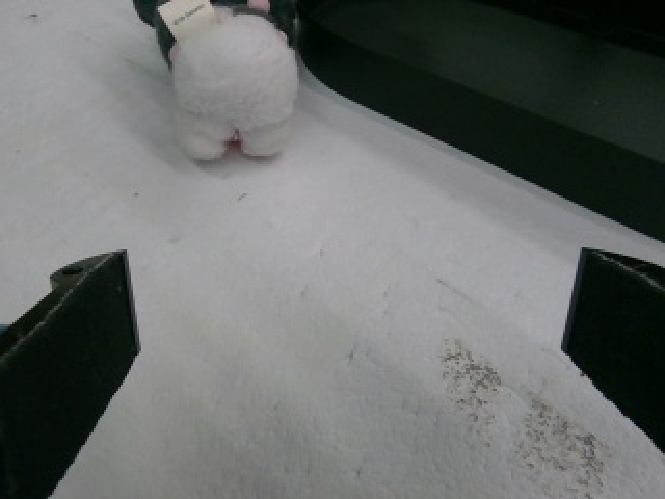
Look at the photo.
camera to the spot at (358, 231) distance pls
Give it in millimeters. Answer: That's 175mm.
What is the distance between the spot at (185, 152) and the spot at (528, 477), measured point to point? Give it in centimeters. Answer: That's roughly 17.5cm.
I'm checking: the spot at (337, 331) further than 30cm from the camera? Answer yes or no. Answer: No
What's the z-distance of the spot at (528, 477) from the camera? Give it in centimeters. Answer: 12.4cm or so.
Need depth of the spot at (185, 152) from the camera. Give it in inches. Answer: I'd estimate 7.9in.
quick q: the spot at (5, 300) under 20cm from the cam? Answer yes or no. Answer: Yes
